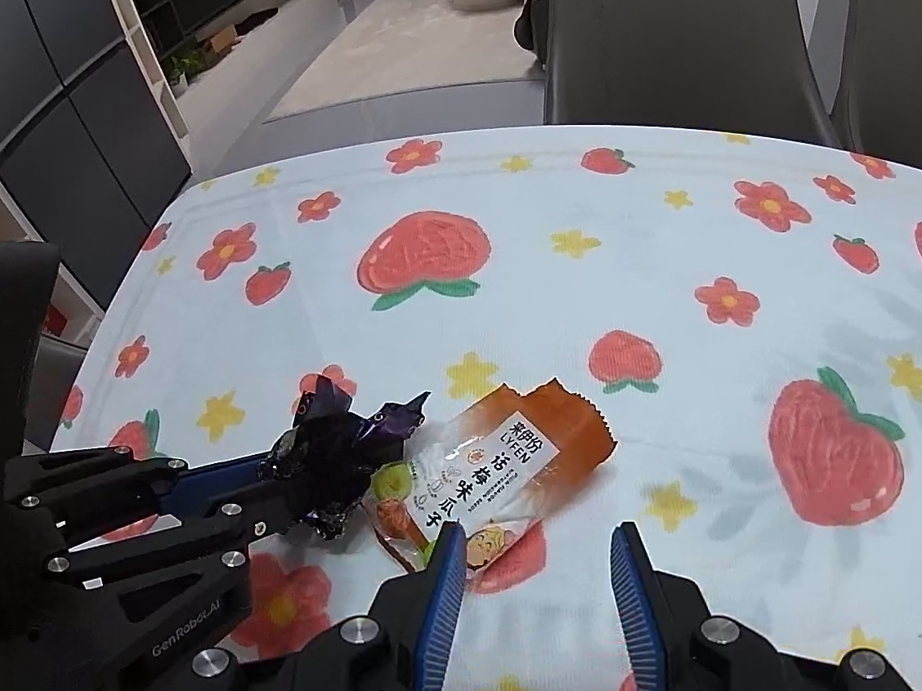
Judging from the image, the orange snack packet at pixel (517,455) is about 0.097 m long.
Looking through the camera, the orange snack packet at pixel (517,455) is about 0.184 m away.
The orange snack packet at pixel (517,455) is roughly 0.051 m across.
